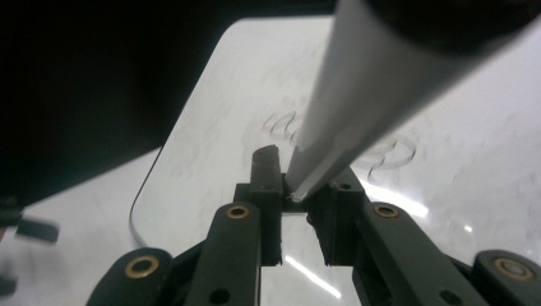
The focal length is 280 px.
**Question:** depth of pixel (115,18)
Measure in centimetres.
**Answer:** That's 39.3 cm.

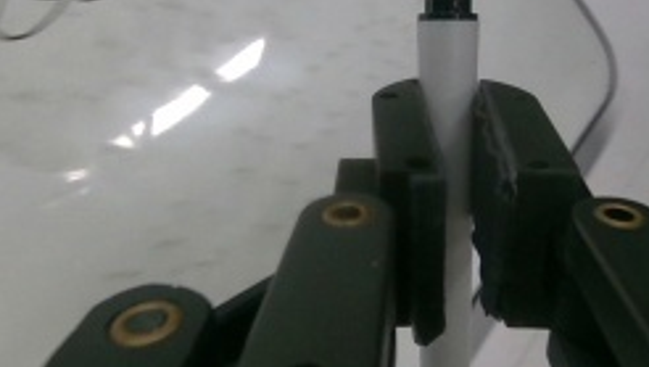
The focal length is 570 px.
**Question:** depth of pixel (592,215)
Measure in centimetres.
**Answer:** That's 7.5 cm.

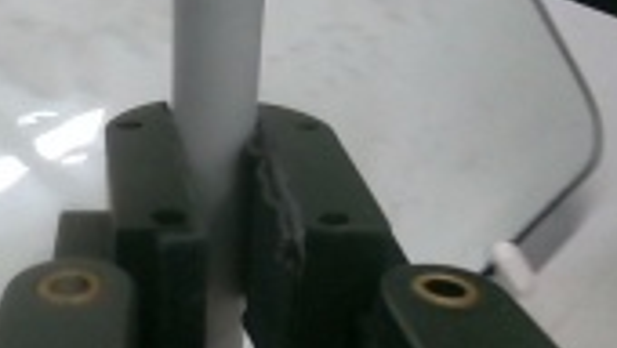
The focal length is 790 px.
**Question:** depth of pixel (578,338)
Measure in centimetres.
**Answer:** That's 33.7 cm.

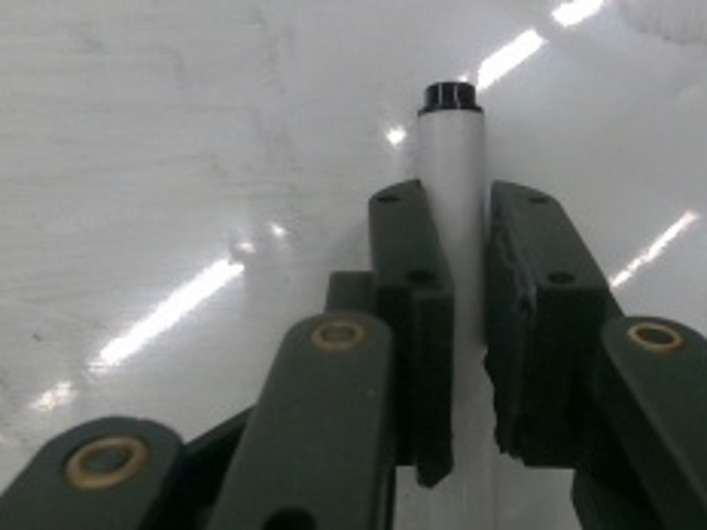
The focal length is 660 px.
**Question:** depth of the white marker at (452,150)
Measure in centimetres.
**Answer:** That's 10.0 cm.

